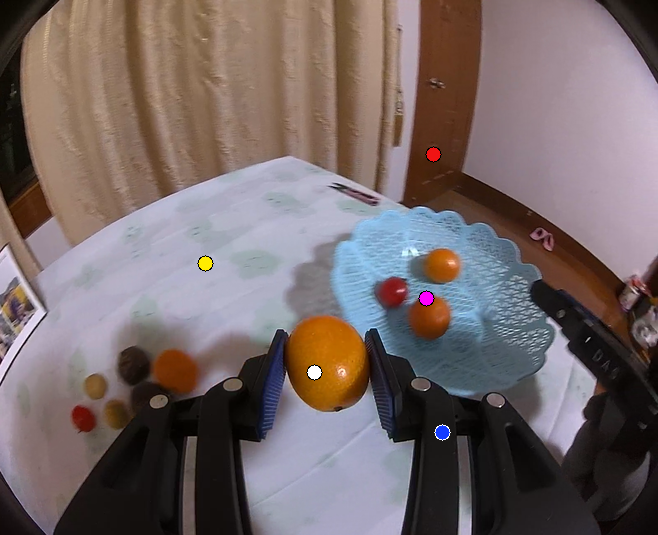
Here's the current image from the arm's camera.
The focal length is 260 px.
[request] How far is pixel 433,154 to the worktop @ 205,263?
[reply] 70.1 inches.
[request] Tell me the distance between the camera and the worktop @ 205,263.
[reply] 11.5 inches.
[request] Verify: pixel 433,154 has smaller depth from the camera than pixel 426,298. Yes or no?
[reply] No.
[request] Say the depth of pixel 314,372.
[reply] 3.6 inches.
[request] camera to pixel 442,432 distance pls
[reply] 2.1 inches.
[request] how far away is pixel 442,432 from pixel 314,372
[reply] 2.1 inches.
